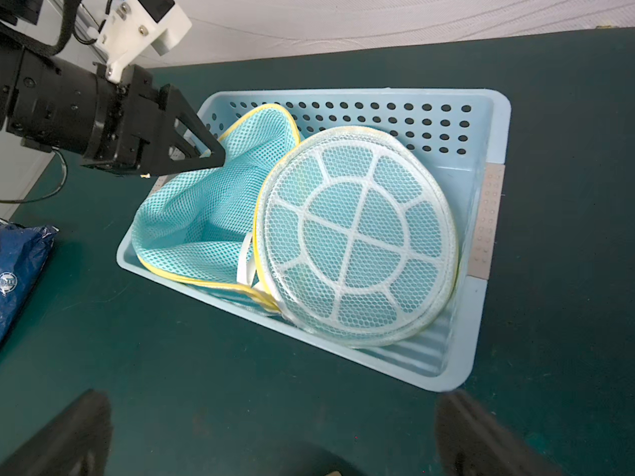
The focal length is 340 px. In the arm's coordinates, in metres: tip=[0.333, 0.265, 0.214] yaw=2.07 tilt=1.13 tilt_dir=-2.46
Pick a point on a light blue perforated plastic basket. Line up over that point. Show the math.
Light blue perforated plastic basket: pixel (452, 124)
Spot straight below the gripper: (368, 458)
Error right in the image ≈ 0.121 m
Error up in the image ≈ 0.236 m
Image right, in the arm's axes = (cos(yaw), sin(yaw)) = (cos(2.07), sin(2.07)) = (-0.479, 0.878)
Image up, in the arm's axes = (-sin(yaw), cos(yaw)) = (-0.878, -0.479)
Move = error right × image right + error up × image up = 0.121 × (-0.479, 0.878) + 0.236 × (-0.878, -0.479) = (-0.265, -0.007) m
Target = tip + move = (0.333, 0.265) + (-0.265, -0.007) = (0.068, 0.258) m
Length of the move = √((-0.265)² + (-0.007)²) = 0.265 m
Lined up to begin with (within 0.02 m)? 0.265 ≥ 0.02, so no
